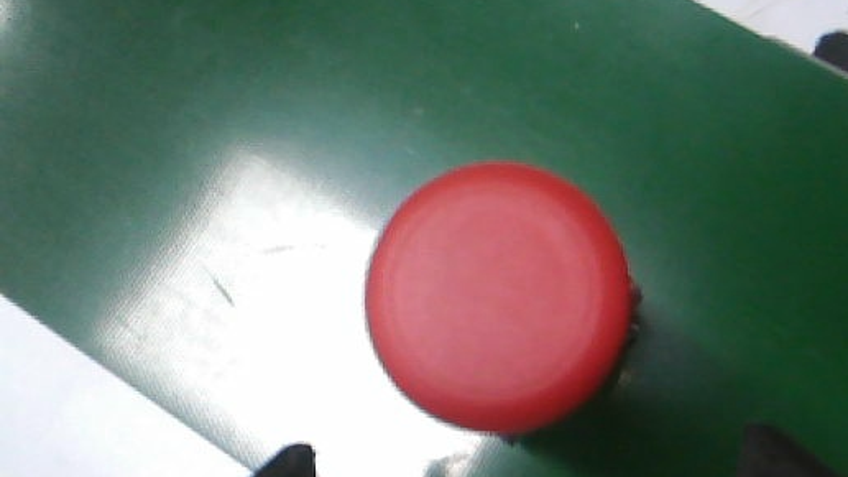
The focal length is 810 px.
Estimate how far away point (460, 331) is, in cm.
10.2
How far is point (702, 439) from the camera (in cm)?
18.0
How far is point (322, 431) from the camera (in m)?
0.187
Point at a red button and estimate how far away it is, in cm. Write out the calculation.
Pixel: (498, 288)
Opposite edges: (457, 422), (541, 170)
Span in the image = sqrt((541 - 457)^2 + (422 - 170)^2) = 266 px
True span ≈ 3.5 cm
Depth = focal length * true span / span in the image = 810 * 3.5 / 266 = 10.7 cm
